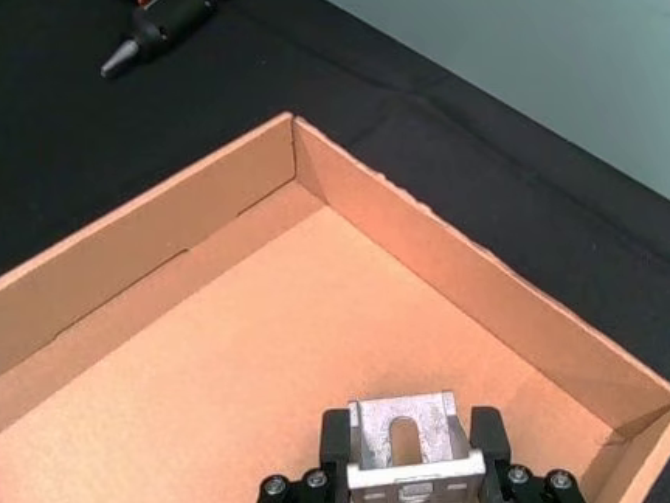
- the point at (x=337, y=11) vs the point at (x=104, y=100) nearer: the point at (x=104, y=100)
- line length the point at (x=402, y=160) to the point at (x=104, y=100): 0.171 metres
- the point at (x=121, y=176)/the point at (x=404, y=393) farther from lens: the point at (x=121, y=176)
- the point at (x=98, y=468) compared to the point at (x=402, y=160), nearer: the point at (x=98, y=468)
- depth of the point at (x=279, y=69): 0.366 metres
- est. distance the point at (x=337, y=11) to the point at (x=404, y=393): 0.273 metres
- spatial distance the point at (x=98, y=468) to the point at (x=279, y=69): 0.241 metres
